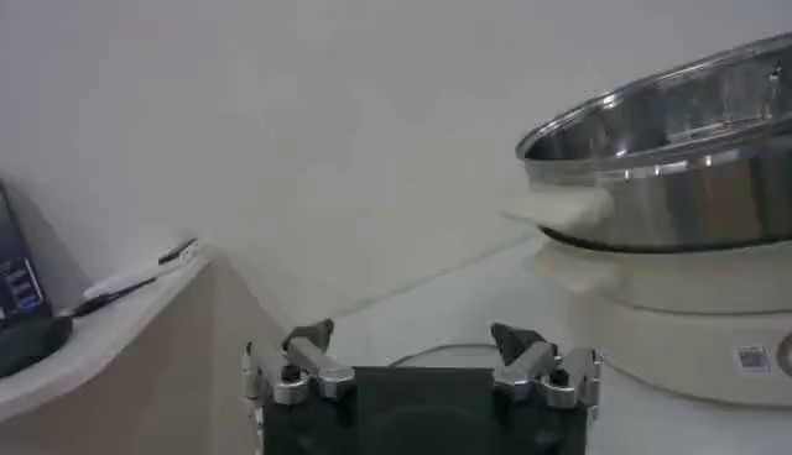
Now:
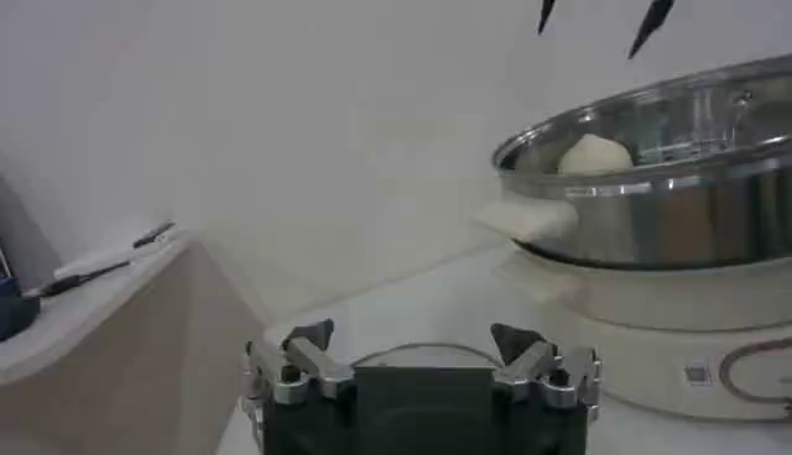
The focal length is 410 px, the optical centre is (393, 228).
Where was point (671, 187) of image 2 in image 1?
[709, 163]
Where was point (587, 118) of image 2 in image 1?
[611, 104]
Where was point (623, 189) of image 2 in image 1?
[657, 170]
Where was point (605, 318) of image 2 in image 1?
[647, 306]
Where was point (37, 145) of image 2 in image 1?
[63, 169]
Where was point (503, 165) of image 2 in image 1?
[527, 155]
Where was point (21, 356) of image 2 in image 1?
[59, 373]
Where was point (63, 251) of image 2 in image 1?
[91, 271]
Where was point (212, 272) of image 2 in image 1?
[236, 285]
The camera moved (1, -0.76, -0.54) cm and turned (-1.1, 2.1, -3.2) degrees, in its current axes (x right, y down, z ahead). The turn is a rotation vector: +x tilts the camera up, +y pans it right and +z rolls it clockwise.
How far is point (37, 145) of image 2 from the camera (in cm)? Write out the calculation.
Same point in image 1: (63, 169)
Lens distortion: small
With the camera's turn undone = (63, 169) rotated by (1.1, -2.1, 3.2) degrees = (40, 140)
Shift in y = 140 - 145 = -5 px, too small to triangulate
Depth by eye ≈ 63.5 cm
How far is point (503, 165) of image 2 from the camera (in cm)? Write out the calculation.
Same point in image 1: (527, 155)
Lens distortion: small
With the camera's turn undone = (527, 155) rotated by (1.1, -2.1, 3.2) degrees = (515, 155)
Shift in x = 515 - 503 = 12 px
Pixels from centre = 515 - 393 = 122 px
Depth = (focal length × move right - pixels from centre × move ahead) / shift = (410 × 1 - 122 × (-0.54)) / 12 = (410 - (-65.88)) / 12 = 475.88 / 12 = 39.7 cm
